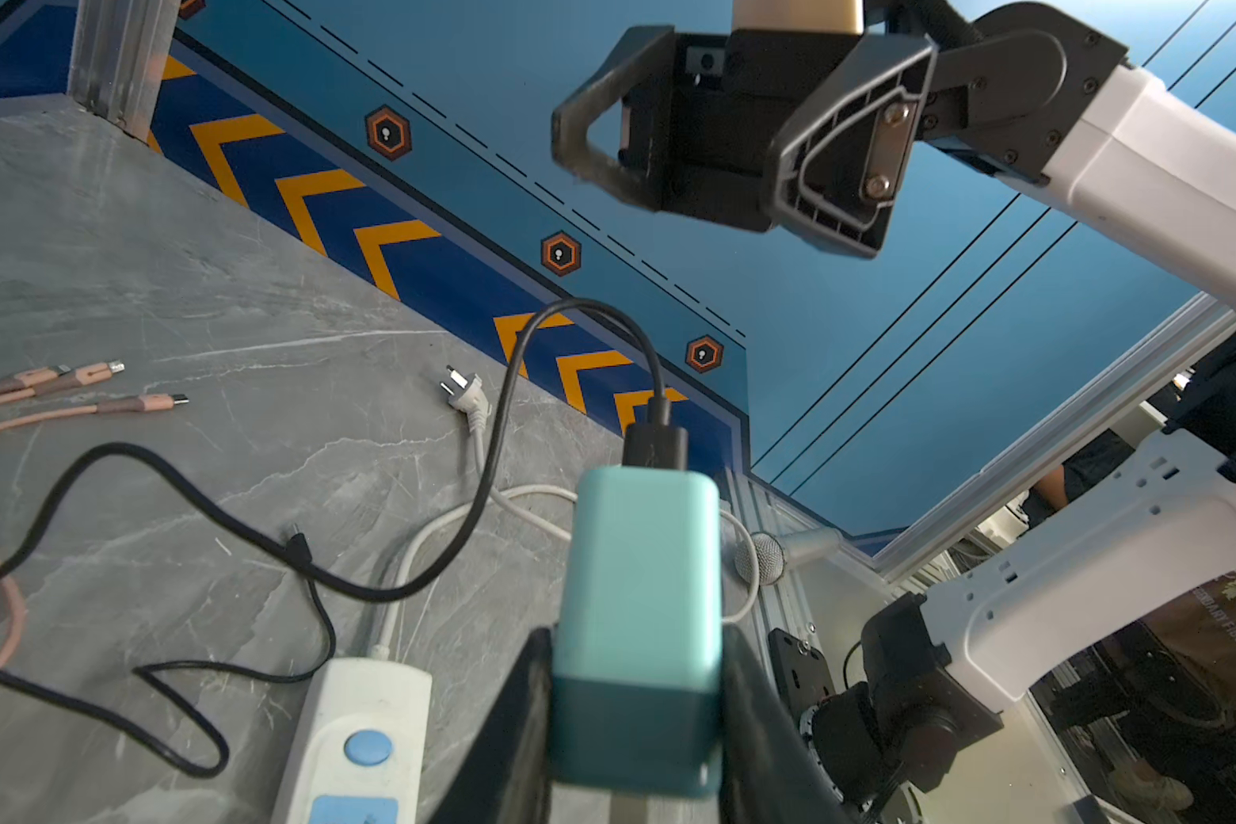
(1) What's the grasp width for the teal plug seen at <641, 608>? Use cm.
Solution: 2.6cm
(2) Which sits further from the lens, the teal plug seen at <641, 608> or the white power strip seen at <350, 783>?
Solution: The white power strip
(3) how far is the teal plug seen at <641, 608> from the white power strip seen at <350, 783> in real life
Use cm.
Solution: 22.4cm
